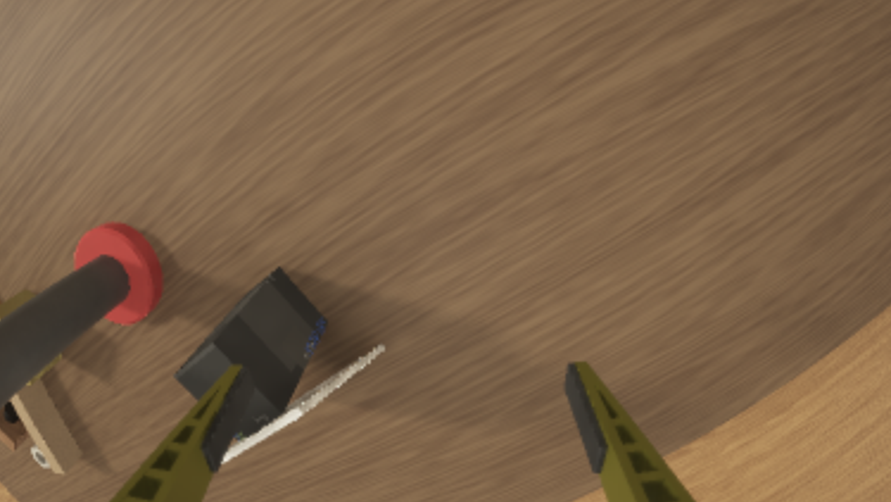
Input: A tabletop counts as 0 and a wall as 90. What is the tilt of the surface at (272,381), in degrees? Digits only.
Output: 89
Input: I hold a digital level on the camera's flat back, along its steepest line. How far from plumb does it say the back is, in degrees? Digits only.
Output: 71
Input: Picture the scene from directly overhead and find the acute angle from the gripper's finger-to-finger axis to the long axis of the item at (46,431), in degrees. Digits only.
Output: 79
